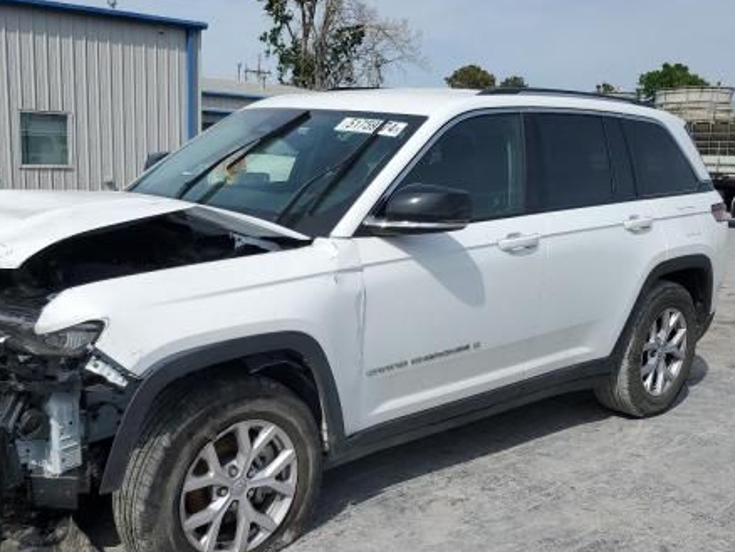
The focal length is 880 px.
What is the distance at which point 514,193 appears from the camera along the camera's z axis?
4.50 metres

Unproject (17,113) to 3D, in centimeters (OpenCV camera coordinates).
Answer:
(-637, -297, 1581)

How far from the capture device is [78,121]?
658 inches

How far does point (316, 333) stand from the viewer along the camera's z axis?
345cm

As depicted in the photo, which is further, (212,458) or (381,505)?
(381,505)

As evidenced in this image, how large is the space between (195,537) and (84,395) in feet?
2.45

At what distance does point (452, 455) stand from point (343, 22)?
35.2 metres

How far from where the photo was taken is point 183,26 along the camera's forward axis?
18097mm

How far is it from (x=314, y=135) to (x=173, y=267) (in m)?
1.34

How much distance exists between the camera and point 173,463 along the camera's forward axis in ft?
10.1

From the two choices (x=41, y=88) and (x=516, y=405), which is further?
(x=41, y=88)

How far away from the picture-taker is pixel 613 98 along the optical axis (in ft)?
18.0

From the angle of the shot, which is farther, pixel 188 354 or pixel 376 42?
pixel 376 42

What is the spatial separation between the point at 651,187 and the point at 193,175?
8.91 feet

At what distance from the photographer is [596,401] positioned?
5871 millimetres

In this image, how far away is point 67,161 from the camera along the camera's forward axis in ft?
54.8

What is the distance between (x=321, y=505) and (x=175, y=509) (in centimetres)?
106

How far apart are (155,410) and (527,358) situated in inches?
84.9

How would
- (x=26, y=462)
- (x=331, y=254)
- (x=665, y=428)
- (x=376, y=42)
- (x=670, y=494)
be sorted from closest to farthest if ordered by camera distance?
(x=26, y=462), (x=331, y=254), (x=670, y=494), (x=665, y=428), (x=376, y=42)

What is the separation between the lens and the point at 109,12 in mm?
16764

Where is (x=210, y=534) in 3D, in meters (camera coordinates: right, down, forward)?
(-0.59, 0.98, 3.26)

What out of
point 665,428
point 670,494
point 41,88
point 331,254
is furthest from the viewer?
point 41,88

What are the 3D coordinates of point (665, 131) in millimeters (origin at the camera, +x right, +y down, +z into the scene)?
(1823, -881, 5639)
